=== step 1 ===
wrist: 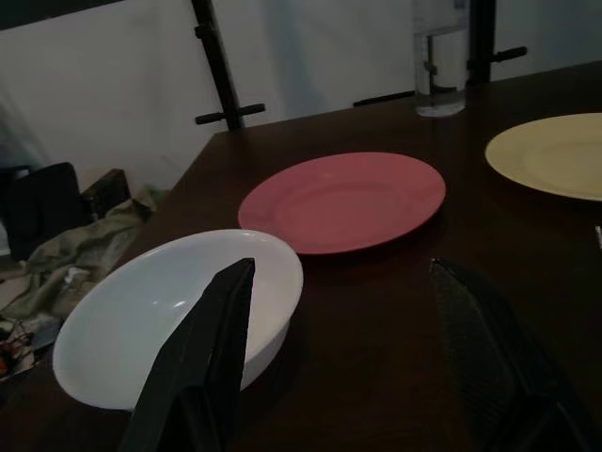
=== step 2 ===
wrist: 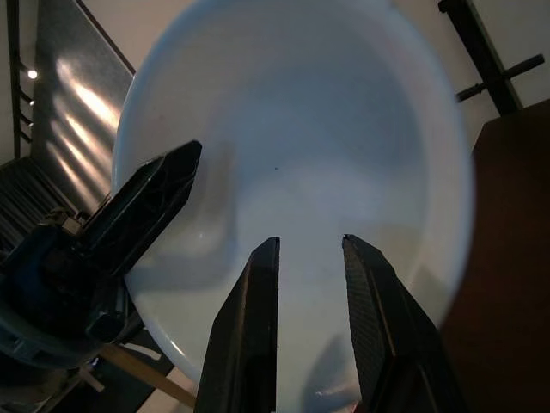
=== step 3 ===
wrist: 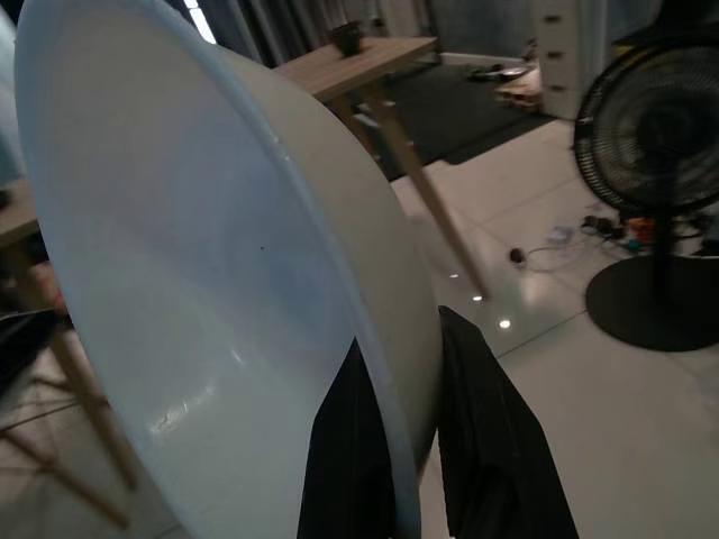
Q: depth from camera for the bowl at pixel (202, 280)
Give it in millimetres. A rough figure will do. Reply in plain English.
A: The camera is 161 millimeters from the bowl at pixel (202, 280).
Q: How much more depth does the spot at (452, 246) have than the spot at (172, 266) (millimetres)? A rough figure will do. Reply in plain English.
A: That's about 984 millimeters.
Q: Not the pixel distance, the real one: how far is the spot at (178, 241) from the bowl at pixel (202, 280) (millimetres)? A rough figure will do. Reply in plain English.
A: Estimated: 16 millimeters.
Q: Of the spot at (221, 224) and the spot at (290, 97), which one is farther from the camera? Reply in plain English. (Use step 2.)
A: The spot at (221, 224) is the farther one.
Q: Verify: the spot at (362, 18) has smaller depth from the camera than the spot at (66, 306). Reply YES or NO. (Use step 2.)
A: YES
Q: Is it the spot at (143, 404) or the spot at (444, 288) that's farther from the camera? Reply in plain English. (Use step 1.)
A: The more distant is the spot at (444, 288).
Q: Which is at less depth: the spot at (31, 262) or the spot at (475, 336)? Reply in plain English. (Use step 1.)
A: The spot at (475, 336) is closest.
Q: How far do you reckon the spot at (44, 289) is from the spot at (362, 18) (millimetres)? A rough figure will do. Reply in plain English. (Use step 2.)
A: Estimated: 171 millimeters.
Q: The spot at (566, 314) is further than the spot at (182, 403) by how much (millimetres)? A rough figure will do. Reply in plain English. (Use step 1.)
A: By about 157 millimeters.
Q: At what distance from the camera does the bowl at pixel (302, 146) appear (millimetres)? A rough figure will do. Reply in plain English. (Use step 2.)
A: 160 millimeters, roughly.
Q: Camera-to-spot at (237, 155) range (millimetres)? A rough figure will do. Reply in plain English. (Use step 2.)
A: Maybe 183 millimeters.
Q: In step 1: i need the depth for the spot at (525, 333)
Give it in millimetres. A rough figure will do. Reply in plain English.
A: Close to 74 millimeters.
